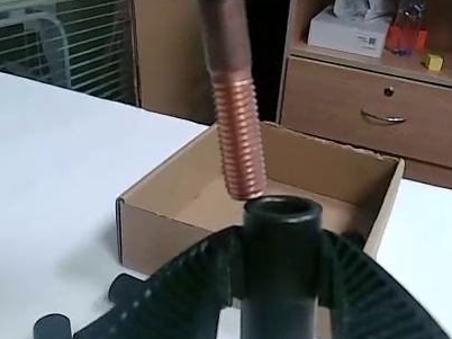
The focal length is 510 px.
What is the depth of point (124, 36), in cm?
119.0
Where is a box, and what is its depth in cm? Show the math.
Location: (333, 33)
Edge pixels: (309, 25), (385, 37)
Span in the image = √((385 - 309)² + (37 - 25)²) = 77 px
Real span ≈ 18.8 cm
Depth = focal length × real span / span in the image = 510 × 18.8 / 77 = 124.5 cm
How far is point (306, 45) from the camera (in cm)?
126.7
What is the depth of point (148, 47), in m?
1.24
